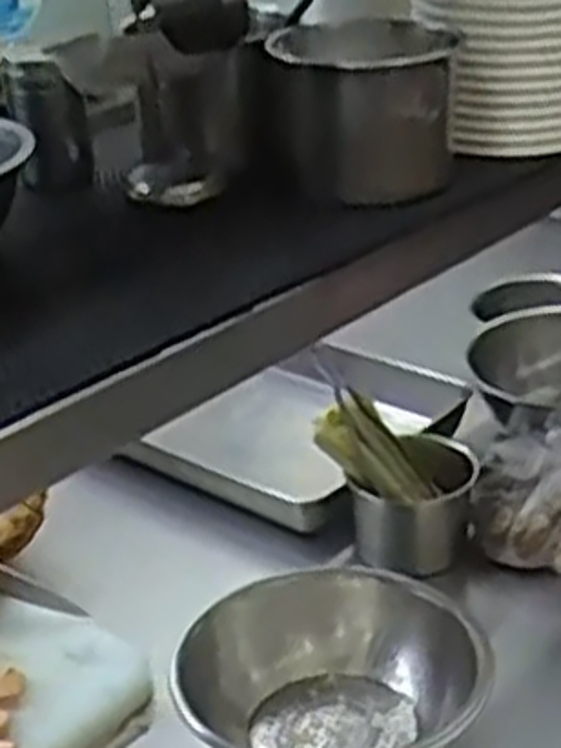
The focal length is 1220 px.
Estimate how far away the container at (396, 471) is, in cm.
111.9
